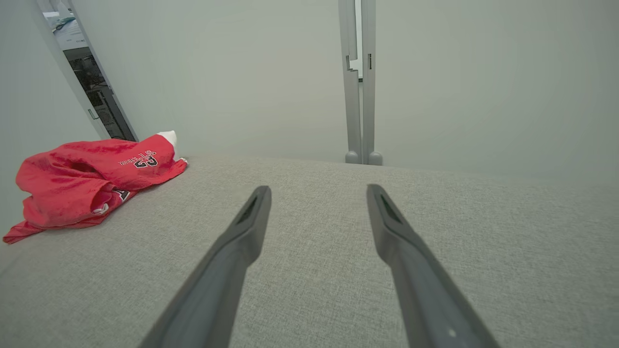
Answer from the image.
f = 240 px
> What distance is the garment at [87, 178] from the camera at (inches)? Round it.
14 inches
> Need depth of the point at [195, 128] from the camera. [inches] Round it.
35 inches
> What's the as-the-crow-flies distance from the garment at [87, 178] to the point at [229, 177] (inches)? Round it.
8 inches
> I need the depth offset of the point at [119, 50] relative to the point at [154, 308], please. [inches] Round it.
25 inches
> Where along the depth axis is the point at [470, 270], counting from the camera (inches)? Round it.
8 inches
> What distance is there between the point at [470, 270] and the point at [251, 239] (inches)? Round it.
8 inches
